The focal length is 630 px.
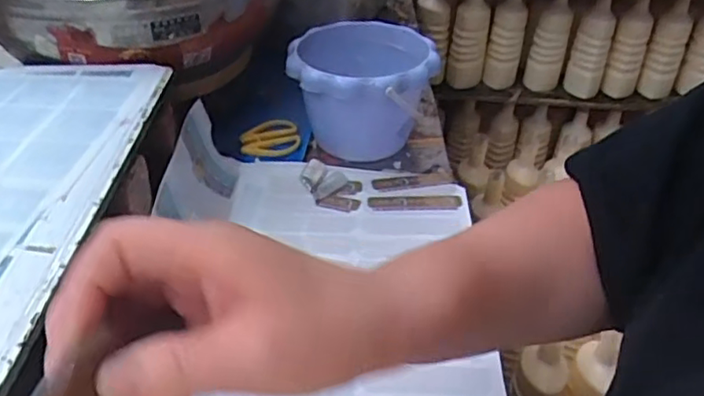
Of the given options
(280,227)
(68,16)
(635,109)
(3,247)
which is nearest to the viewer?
(3,247)

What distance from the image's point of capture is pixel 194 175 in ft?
1.95

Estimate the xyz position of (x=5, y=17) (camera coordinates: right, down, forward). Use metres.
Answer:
(-0.315, -0.164, 0.562)

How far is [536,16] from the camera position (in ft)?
4.43

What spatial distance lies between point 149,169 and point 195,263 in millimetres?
294

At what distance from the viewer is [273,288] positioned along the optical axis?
0.761ft

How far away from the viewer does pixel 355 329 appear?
0.24 m

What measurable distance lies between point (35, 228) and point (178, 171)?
0.612 feet

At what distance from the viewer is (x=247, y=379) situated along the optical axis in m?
0.23

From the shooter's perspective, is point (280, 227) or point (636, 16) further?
point (636, 16)

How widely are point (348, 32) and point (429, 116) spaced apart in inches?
5.71

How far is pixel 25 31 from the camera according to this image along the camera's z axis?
557 millimetres

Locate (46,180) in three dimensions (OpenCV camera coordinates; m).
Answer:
(-0.210, -0.012, 0.430)

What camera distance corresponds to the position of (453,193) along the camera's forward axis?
636mm

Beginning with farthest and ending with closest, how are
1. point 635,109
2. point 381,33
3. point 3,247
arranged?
point 635,109, point 381,33, point 3,247

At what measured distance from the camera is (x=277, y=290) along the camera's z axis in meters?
0.23

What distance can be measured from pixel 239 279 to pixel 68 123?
32.8cm

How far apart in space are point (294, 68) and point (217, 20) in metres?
0.09

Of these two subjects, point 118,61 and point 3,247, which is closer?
point 3,247

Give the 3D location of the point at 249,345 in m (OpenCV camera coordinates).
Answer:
(-0.036, 0.052, 0.225)

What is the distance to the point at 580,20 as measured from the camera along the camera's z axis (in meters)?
1.28

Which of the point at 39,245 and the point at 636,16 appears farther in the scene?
the point at 636,16

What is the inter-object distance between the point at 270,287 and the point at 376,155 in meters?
0.48
